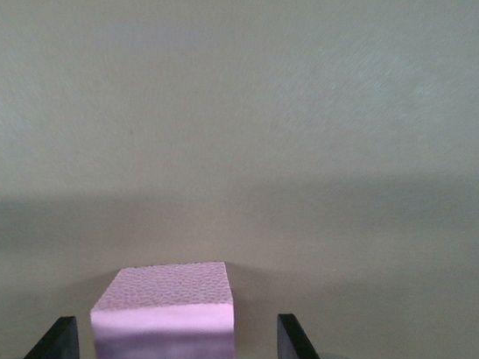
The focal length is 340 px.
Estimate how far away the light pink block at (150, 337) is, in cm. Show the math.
Real size ≈ 5.5 cm
Endpoints: (95, 341), (234, 333)
Apparent size = √((234 - 95)² + (341 - 333)²) = 139 px
Depth = focal length · real size / apparent size = 340 · 5.5 / 139 = 13.5 cm
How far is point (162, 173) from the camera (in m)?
0.190
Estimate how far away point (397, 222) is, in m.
0.195
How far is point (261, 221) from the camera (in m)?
0.195
